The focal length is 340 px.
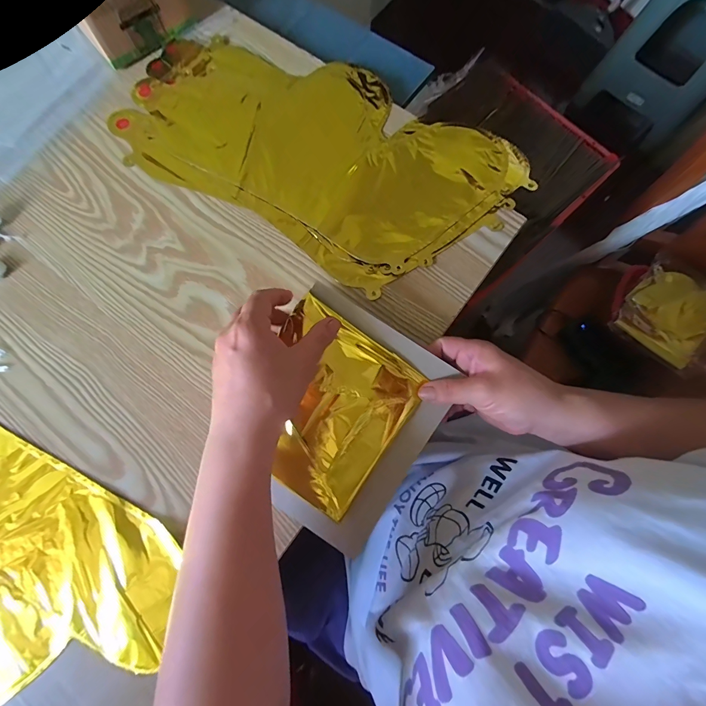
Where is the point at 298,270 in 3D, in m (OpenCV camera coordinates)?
(-0.058, -0.088, 0.366)

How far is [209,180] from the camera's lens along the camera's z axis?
0.393m

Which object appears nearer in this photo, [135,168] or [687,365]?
[135,168]

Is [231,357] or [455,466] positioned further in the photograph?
[455,466]

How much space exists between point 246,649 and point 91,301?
0.354 metres

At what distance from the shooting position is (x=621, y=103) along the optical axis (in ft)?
4.374

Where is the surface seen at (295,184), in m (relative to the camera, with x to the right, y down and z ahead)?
(-0.065, -0.193, 0.388)

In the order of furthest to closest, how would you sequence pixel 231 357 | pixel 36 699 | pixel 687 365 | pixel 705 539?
pixel 687 365 > pixel 36 699 > pixel 231 357 > pixel 705 539

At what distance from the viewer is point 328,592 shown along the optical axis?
418 mm

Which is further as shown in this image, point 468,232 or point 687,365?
point 687,365

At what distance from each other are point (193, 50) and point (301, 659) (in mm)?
824

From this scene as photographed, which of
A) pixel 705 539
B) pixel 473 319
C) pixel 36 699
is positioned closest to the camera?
pixel 705 539

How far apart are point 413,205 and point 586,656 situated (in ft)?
1.236

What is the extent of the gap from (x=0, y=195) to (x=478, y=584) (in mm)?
613

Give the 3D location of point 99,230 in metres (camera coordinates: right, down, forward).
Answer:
(-0.285, -0.137, 0.382)

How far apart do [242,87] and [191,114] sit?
7.1 centimetres

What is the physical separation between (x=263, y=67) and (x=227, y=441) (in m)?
0.463

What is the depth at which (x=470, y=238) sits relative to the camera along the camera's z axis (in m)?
0.370

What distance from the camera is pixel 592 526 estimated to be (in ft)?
0.621

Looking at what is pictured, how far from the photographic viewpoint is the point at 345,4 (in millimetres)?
1194

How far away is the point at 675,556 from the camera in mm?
160

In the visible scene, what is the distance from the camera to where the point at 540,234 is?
2.258 ft

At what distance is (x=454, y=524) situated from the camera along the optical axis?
307mm
